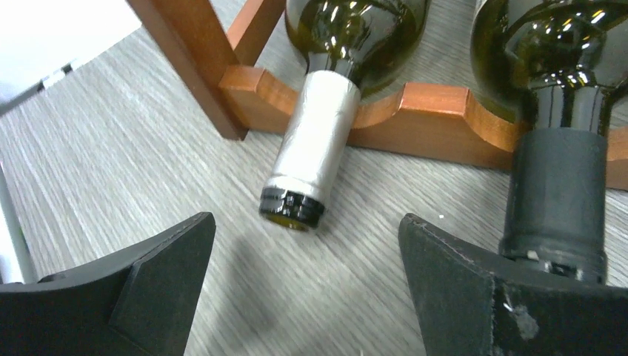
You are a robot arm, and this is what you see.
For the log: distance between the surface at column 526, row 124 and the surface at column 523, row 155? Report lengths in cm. approx 1.4 centimeters
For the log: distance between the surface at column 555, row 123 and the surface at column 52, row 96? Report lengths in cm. approx 33.5 centimeters
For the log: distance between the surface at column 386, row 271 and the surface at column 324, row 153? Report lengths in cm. approx 6.1 centimeters
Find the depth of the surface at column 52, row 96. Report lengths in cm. Close to 25.9 centimeters.
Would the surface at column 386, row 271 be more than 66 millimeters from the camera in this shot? yes
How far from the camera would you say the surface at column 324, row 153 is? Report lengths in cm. About 13.3 centimeters.
